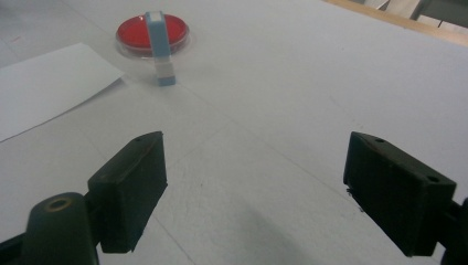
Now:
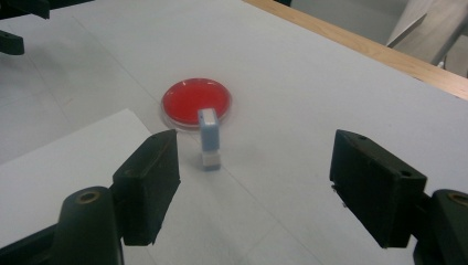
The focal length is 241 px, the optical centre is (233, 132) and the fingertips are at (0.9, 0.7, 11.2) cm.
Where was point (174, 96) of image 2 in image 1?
[129, 29]
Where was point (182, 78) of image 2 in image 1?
[137, 14]
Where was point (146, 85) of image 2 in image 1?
[100, 23]
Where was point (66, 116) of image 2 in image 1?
[13, 50]
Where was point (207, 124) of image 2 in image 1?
[153, 20]
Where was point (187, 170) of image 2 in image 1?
[141, 86]
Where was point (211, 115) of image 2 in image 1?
[158, 13]
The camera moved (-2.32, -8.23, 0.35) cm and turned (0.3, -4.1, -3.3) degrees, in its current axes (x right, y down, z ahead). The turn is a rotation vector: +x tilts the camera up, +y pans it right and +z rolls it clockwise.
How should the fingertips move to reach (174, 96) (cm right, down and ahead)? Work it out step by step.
Match in image 1: (129, 29)
Lens distortion: small
Corrected for the turn = (129, 29) rotated by (-0.3, 4.1, 3.3) degrees = (155, 28)
Disparity in y = 28 − 96 = -68 px
Pixels from centre = 28 − 132 = -104 px
Depth = (focal length × move down − pixels from centre × move ahead) ÷ disparity = (241 × (-8.23) − (-104) × 0.35) ÷ (-68) = (-1983.43 − (-36.4)) ÷ (-68) = -1947.03 ÷ (-68) = 28.6 cm
Right of the camera = (x − centre x) × depth ÷ focal length = (174 − 233) × 28.6 ÷ 241 = -7.0 cm
Down from the camera = (y − centre y) × depth ÷ focal length = (96 − 132) × 28.6 ÷ 241 = -4.3 cm
From the fingertips = (right, down, depth) − fingertips = (-7.0, -4.3, 28.6) − (0.9, 0.7, 11.2) = (-7.9, -5.0, 17.4) cm
Would closing now pinch that exact spot? no
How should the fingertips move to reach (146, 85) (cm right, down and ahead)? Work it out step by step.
Match in image 1: (100, 23)
Lens distortion: small
Corrected for the turn = (100, 23) rotated by (-0.3, 4.1, 3.3) degrees = (128, 22)
Disparity in y = 22 − 85 = -63 px
Pixels from centre = 22 − 132 = -110 px
Depth = (focal length × move down − pixels from centre × move ahead) ÷ disparity = (241 × (-8.23) − (-110) × 0.35) ÷ (-63) = (-1983.43 − (-38.5)) ÷ (-63) = -1944.93 ÷ (-63) = 30.9 cm
Right of the camera = (x − centre x) × depth ÷ focal length = (146 − 233) × 30.9 ÷ 241 = -11.2 cm
Down from the camera = (y − centre y) × depth ÷ focal length = (85 − 132) × 30.9 ÷ 241 = -6.0 cm
From the fingertips = (right, down, depth) − fingertips = (-11.2, -6.0, 30.9) − (0.9, 0.7, 11.2) = (-12.1, -6.7, 19.7) cm
Would closing now pinch that exact spot? no
